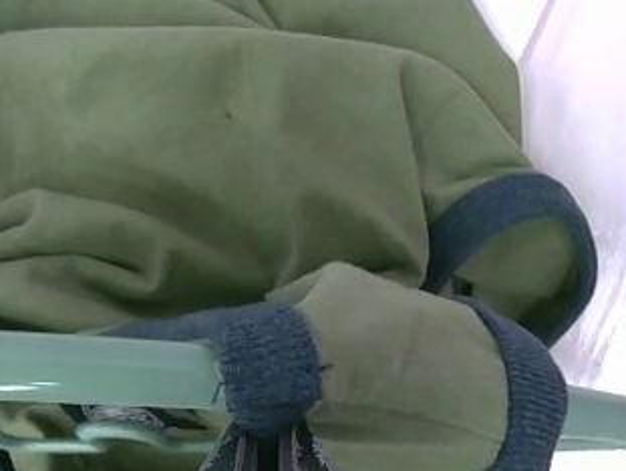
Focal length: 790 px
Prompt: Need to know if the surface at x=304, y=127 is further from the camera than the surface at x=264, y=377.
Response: Yes.

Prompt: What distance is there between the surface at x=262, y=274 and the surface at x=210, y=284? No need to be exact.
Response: About 18 millimetres.

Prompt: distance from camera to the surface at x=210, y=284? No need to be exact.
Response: About 267 millimetres.

